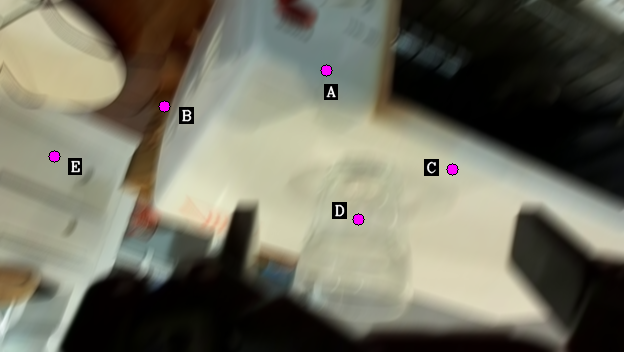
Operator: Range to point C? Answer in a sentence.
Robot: The z-distance from the camera to point C is 225 mm.
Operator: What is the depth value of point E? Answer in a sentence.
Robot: The camera sees point E at a depth of 1593 mm.
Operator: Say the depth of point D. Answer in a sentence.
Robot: The camera is separated from point D by 217 mm.
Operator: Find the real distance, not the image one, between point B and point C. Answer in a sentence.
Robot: The distance of point B from point C is about 432 mm.
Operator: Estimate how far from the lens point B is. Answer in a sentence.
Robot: The distance between the lens and point B is 571 mm.
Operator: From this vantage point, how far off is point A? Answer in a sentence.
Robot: In this image, the depth of point A is roughly 184 mm.
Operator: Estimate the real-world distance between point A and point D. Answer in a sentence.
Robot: The estimated distance from point D to point A is 71 mm.
